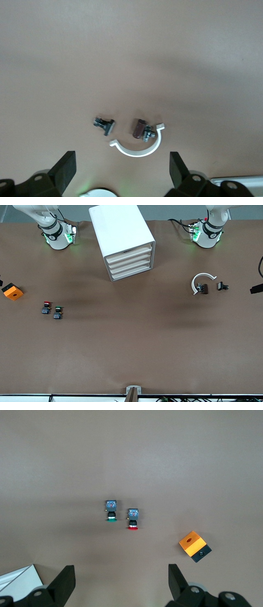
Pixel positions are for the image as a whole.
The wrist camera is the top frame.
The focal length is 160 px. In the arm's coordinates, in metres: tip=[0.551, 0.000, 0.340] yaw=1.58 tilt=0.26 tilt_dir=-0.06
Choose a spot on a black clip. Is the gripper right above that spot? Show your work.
Black clip: at (104, 124)
Where the gripper would land: (131, 82)
Offset right in the picture ≈ -0.094 m
Offset up in the picture ≈ -0.140 m
Picture right, in the arm's axes = (cos(yaw), sin(yaw)) = (cos(1.58), sin(1.58)) = (-0.009, 1.000)
Picture up, in the arm's axes = (-sin(yaw), cos(yaw)) = (-1.000, -0.009)
Move = offset right · picture right + offset up · picture up = -0.094 · (-0.009, 1.000) + (-0.140) · (-1.000, -0.009) = (0.141, -0.093) m
New position = tip + move = (0.551, 0.000) + (0.141, -0.093) = (0.692, -0.093) m
Distance to move = √(0.141² + (-0.093)²) = 0.169 m
Lined up (within 0.02 m)? 0.169 ≥ 0.02, so no
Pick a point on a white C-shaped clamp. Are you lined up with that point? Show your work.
White C-shaped clamp: at (137, 154)
Where the gripper would land: (131, 82)
Offset right in the picture ≈ 0.018 m
Offset up in the picture ≈ -0.266 m
Picture right, in the arm's axes = (cos(yaw), sin(yaw)) = (cos(1.58), sin(1.58)) = (-0.009, 1.000)
Picture up, in the arm's axes = (-sin(yaw), cos(yaw)) = (-1.000, -0.009)
Move = offset right · picture right + offset up · picture up = 0.018 · (-0.009, 1.000) + (-0.266) · (-1.000, -0.009) = (0.266, 0.020) m
New position = tip + move = (0.551, 0.000) + (0.266, 0.020) = (0.817, 0.020) m
Distance to move = √(0.266² + 0.020²) = 0.267 m
Lined up (within 0.02 m)? 0.267 ≥ 0.02, so no
